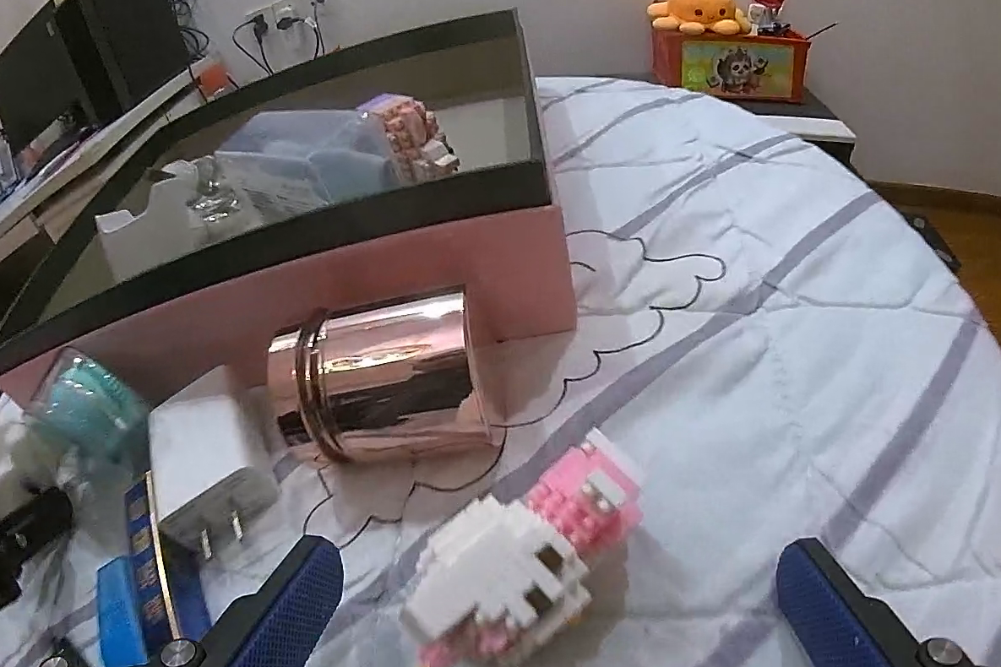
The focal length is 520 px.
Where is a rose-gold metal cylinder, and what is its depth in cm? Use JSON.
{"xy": [380, 382], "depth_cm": 11.6}
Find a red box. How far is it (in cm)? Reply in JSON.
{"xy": [727, 66], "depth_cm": 88.0}
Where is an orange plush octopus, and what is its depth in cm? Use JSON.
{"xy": [694, 5], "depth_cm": 78.9}
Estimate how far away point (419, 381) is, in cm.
11.6
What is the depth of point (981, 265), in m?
1.138
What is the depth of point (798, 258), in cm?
16.8
